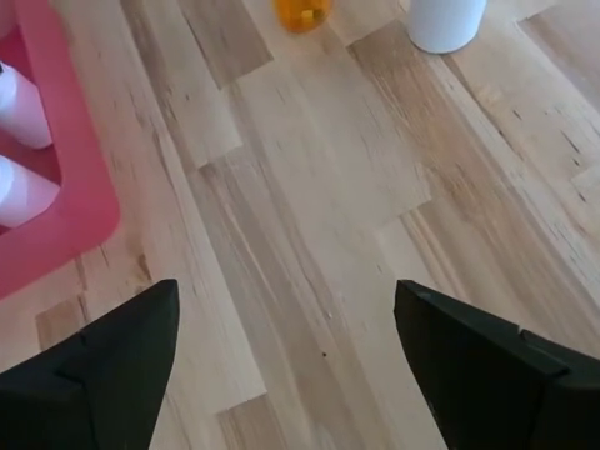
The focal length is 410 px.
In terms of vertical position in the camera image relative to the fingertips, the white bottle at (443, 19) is further up.
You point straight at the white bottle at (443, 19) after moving 9.3cm to the right and 8.5cm up.
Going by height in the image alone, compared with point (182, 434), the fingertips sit higher.
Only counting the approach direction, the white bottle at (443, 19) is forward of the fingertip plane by 15.2cm.
